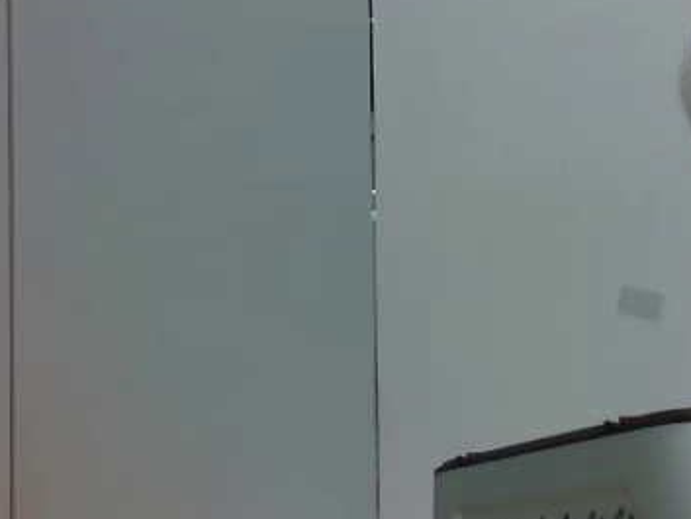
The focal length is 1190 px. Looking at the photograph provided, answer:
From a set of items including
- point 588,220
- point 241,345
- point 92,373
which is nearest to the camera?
point 92,373

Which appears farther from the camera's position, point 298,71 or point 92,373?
point 298,71

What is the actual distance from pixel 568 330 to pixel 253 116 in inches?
11.10

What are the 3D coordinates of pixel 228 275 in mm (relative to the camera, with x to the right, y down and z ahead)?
(-72, 10, 729)

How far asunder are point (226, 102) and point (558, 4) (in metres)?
0.283

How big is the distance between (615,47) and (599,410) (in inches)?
10.14

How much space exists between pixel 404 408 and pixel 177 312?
0.287 meters

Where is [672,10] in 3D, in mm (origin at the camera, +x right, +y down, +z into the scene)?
(226, -173, 847)

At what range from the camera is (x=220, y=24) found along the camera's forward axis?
72.8cm

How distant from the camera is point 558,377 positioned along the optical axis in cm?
86.9

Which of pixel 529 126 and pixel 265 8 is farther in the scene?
pixel 529 126

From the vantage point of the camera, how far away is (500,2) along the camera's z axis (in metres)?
0.892

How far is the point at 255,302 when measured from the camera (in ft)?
2.487

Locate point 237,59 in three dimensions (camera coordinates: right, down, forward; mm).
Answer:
(-67, -125, 746)

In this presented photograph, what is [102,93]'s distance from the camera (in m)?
0.621

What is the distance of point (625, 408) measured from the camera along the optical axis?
852mm

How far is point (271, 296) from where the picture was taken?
77.7cm

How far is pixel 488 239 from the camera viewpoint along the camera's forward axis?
2.923 feet

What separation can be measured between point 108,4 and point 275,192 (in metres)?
0.198

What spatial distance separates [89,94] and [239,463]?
254 mm

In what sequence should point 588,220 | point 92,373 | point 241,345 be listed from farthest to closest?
1. point 588,220
2. point 241,345
3. point 92,373

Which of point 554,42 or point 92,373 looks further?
point 554,42

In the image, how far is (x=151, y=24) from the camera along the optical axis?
0.663 m
